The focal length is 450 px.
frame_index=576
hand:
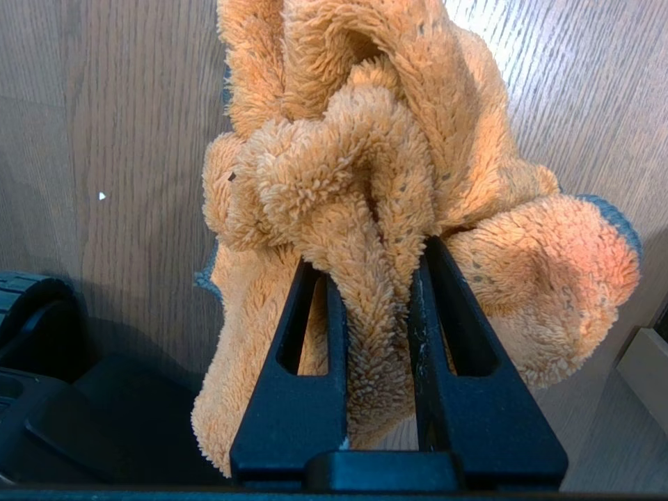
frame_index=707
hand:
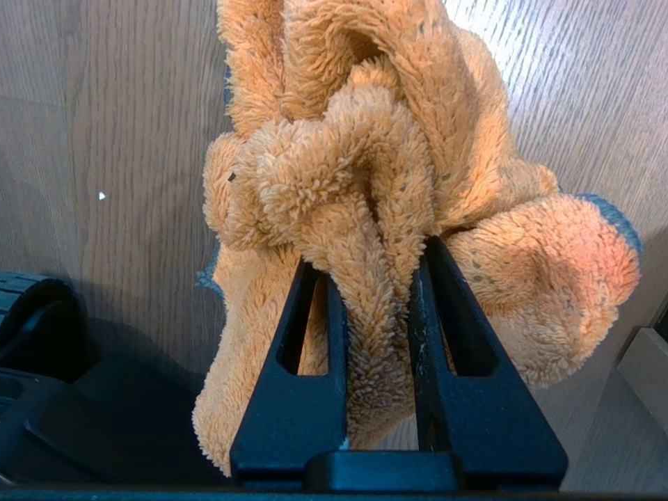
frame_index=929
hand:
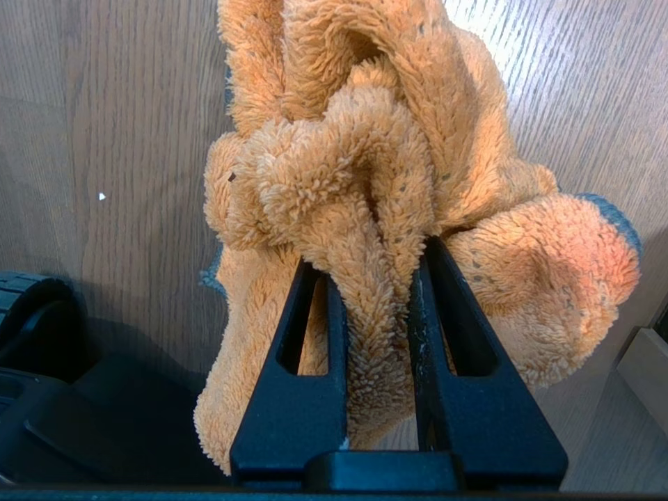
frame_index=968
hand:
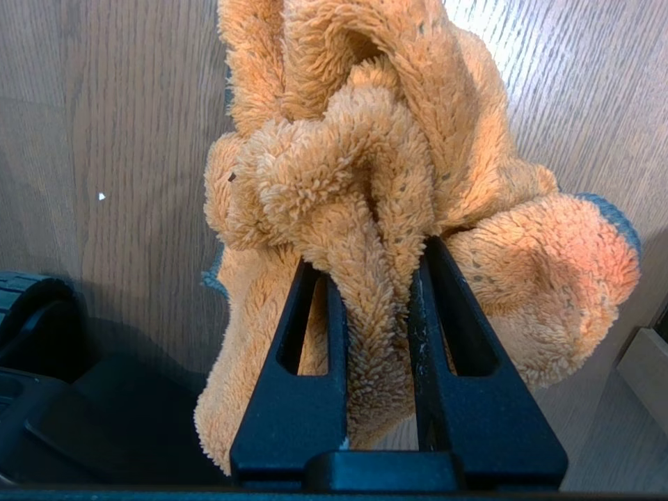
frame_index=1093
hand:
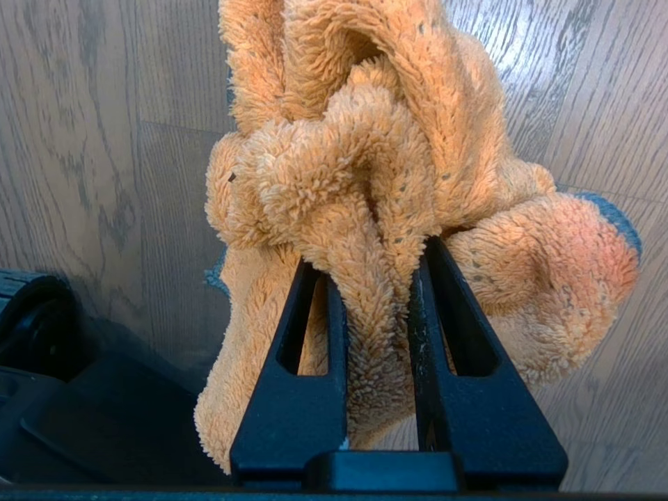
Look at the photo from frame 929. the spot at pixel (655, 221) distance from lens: 370 mm.
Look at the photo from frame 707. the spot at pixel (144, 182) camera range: 400 mm.
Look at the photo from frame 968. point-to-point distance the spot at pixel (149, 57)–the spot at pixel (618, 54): 360 mm.
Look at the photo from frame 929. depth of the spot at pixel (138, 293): 448 mm.
